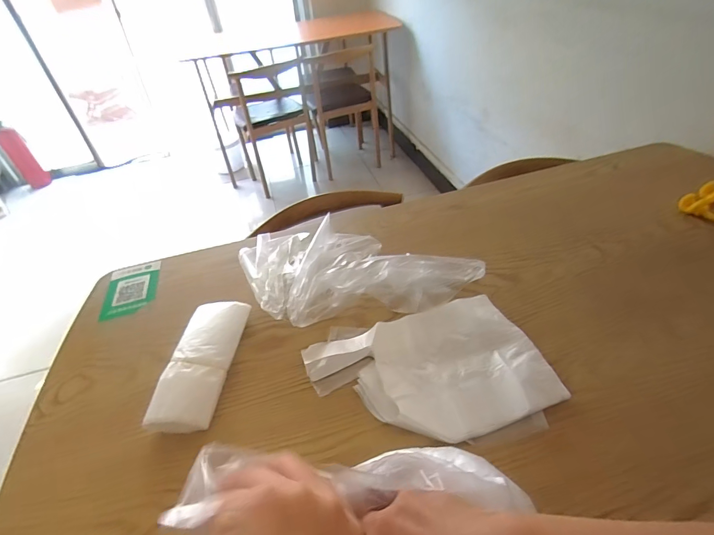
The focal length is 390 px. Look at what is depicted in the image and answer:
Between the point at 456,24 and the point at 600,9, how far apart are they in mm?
688

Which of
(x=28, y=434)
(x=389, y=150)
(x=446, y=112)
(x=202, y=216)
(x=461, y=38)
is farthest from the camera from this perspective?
(x=202, y=216)

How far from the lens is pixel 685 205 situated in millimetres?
607

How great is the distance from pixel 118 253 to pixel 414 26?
193.1 cm

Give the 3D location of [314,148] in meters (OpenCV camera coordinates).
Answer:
(-0.226, -0.640, 2.080)

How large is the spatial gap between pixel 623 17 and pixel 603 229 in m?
0.650

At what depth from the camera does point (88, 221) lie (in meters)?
2.285

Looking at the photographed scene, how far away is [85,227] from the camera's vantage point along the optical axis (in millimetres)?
2210

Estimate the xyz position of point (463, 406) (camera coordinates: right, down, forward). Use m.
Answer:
(0.112, 0.148, 0.409)

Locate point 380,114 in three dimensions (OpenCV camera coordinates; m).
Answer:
(0.127, -0.837, 2.109)

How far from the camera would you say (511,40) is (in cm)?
126.5

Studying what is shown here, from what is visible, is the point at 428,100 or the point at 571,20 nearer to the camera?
the point at 571,20

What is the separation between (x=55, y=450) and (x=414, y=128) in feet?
6.429

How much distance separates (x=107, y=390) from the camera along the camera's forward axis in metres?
0.481

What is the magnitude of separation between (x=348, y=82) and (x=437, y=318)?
185.2 centimetres

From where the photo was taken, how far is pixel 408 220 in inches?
32.06

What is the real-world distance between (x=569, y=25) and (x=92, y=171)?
103.16 inches

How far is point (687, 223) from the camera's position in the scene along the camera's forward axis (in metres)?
0.599

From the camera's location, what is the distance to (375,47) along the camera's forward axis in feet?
6.656

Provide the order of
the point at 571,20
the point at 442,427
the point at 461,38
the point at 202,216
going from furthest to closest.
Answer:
1. the point at 202,216
2. the point at 461,38
3. the point at 571,20
4. the point at 442,427

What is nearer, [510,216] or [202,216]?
[510,216]

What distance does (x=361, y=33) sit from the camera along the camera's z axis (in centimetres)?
207.7

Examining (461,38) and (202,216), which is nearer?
(461,38)
